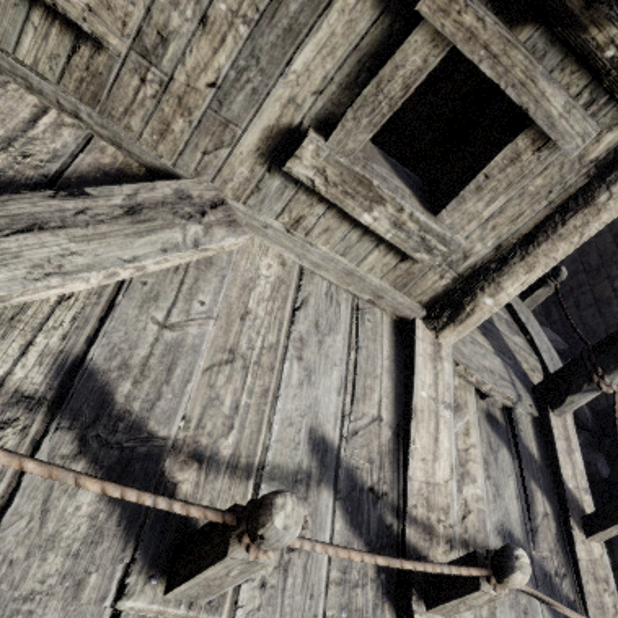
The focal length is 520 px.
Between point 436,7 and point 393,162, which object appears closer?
point 436,7

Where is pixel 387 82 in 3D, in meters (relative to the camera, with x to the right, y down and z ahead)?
(0.45, -1.28, 2.84)

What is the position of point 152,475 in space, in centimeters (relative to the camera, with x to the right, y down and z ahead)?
(-68, 74, 251)

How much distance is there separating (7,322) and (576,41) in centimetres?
312

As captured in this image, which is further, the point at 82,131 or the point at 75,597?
the point at 82,131

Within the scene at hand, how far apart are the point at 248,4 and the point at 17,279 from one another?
175cm

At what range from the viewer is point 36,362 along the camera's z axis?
2.45 metres

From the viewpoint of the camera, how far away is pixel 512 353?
572 cm

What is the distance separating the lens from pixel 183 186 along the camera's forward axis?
330 cm

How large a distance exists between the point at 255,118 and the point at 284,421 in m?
1.80

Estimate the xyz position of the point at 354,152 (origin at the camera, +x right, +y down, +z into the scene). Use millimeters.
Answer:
(299, -981, 3201)

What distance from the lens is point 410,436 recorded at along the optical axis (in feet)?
11.9

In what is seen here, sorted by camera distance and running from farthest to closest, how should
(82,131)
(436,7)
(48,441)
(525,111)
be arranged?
1. (82,131)
2. (525,111)
3. (436,7)
4. (48,441)

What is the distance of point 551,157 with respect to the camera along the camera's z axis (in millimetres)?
3142

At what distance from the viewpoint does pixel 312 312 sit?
12.2 ft

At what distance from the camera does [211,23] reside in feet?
9.21

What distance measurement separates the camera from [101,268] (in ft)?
8.90

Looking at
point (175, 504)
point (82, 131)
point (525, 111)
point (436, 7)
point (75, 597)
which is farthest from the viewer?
point (82, 131)

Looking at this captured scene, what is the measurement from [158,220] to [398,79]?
1.56 meters

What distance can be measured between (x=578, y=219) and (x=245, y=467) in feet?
8.67

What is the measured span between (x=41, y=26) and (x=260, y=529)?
2760 mm

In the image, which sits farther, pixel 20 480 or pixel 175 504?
pixel 20 480

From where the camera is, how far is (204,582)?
7.25 feet
